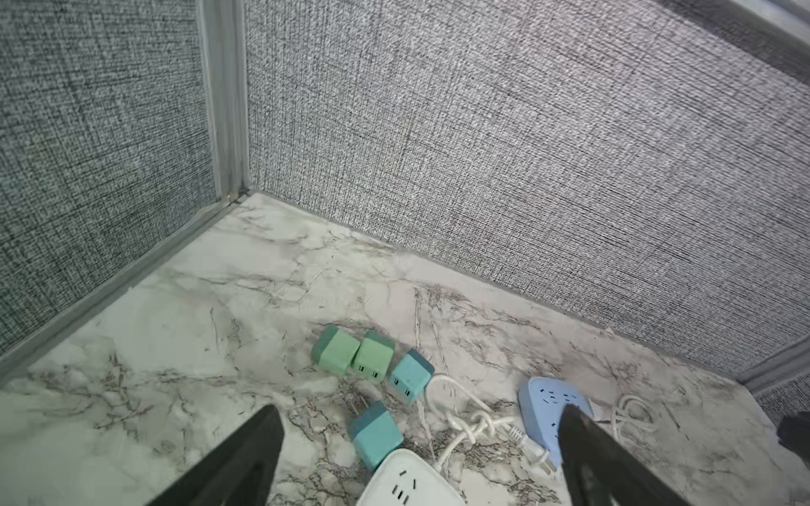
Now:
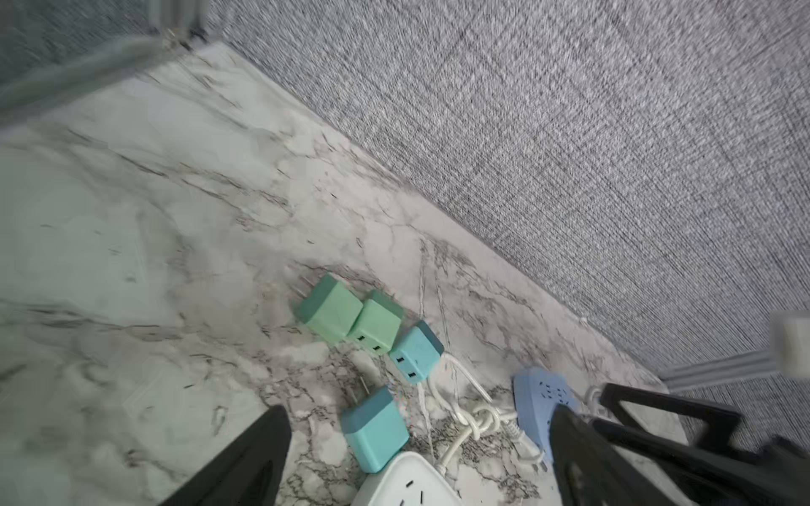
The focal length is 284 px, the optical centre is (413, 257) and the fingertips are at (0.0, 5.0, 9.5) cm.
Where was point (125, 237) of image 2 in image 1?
[204, 325]
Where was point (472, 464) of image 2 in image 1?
[477, 468]
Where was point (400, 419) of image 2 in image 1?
[396, 427]
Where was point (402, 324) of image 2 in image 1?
[395, 354]
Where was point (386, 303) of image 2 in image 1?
[379, 339]
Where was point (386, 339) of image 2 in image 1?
[381, 366]
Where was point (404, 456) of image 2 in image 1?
[396, 452]
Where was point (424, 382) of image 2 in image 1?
[422, 400]
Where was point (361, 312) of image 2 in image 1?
[359, 348]
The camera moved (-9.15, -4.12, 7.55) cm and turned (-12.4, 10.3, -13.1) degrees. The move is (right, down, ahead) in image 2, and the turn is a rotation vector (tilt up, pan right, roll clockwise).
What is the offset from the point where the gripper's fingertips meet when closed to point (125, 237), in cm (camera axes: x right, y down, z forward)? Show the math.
In image 1: (204, 325)
Lens distortion: small, but non-square pixels can throw off triangulation
Estimated depth ≈ 19.7 cm
Right of the camera ≈ -20.1 cm
Down from the camera ≈ -1.3 cm
Offset = (right, down, depth) - fingertips = (-20.1, -1.3, 19.7) - (0.0, 5.0, 9.5) = (-20.1, -6.3, 10.2) cm
Between the fingers? no
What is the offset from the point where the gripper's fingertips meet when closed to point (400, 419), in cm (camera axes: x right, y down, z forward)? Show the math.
In image 1: (396, 427)
Lens distortion: small
With the camera's turn undone = (396, 427) rotated by (12.4, -10.3, 13.1) degrees = (318, 344)
Disparity in x = 318 - 400 = -82 px
Pixels from centre = 318 - 413 = -95 px
Depth = (focal length * move right - pixels from centre * move ahead) / disparity = (284 * (-9.15) - (-95) * 7.55) / (-82) = (-2598.6 - (-717.25)) / (-82) = -1881.35 / (-82) = 22.9 cm
Right of the camera ≈ -1.1 cm
Down from the camera ≈ 12.3 cm
Offset = (right, down, depth) - fingertips = (-1.1, 12.3, 22.9) - (0.0, 5.0, 9.5) = (-1.1, 7.3, 13.4) cm
Between the fingers? no
